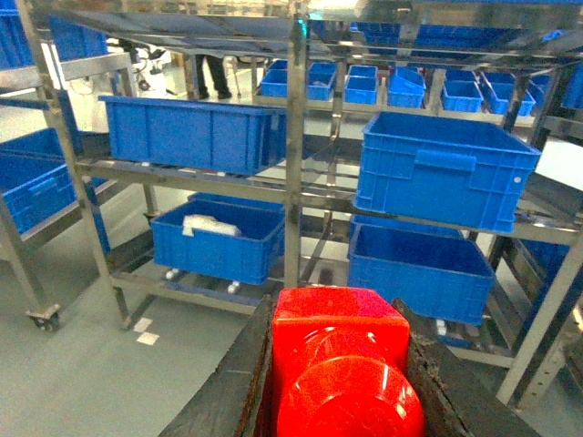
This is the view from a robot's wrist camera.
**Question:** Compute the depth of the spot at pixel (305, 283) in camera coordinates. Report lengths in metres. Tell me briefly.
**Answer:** Estimated at 1.251 m.

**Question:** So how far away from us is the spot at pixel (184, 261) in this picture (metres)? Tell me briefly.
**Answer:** Roughly 1.277 m.

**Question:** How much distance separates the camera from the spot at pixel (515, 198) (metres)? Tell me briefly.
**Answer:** About 0.689 m.

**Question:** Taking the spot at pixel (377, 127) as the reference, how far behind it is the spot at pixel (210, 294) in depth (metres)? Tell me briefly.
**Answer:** I'd say 0.292 m.

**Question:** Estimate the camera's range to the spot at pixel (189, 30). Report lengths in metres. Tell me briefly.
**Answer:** Somewhere near 0.974 m.

